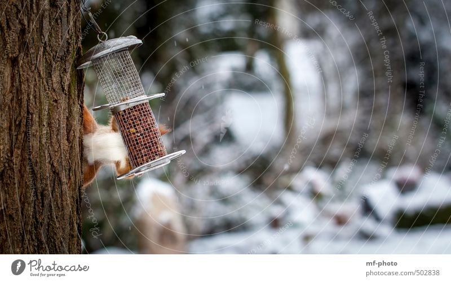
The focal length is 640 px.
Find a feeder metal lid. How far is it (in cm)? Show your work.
Position in the image: (107, 49)
Opposite edges: (77, 63), (136, 38)
Apparent size = √((136 - 77)² + (63 - 38)²) = 64 px
Physical size ≈ 11.1 cm
Distance = focal length × physical size / apparent size = 640 × 11.1 / 64 = 111.0 cm
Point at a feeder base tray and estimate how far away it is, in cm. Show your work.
Position in the image: (153, 164)
Opposite edges: (117, 178), (185, 151)
Apparent size = √((185 - 117)² + (178 - 151)²) = 73 px
Physical size ≈ 12.8 cm
Distance = focal length × physical size / apparent size = 640 × 12.8 / 73 = 112.2 cm
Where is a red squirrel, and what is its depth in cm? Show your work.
Position in the image: (103, 147)
Opposite edges: (88, 184), (111, 117)
Apparent size = √((111 - 88)² + (184 - 117)²) = 71 px
Physical size ≈ 13.2 cm
Distance = focal length × physical size / apparent size = 640 × 13.2 / 71 = 119.0 cm
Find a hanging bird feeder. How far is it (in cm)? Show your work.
Position in the image: (129, 103)
Opposite edges: (102, 33), (154, 168)
Apparent size = √((154 - 102)² + (168 - 33)²) = 145 px
Physical size ≈ 26.1 cm
Distance = focal length × physical size / apparent size = 640 × 26.1 / 145 = 115.2 cm
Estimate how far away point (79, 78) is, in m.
1.160
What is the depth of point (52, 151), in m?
1.125
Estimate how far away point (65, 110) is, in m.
1.134
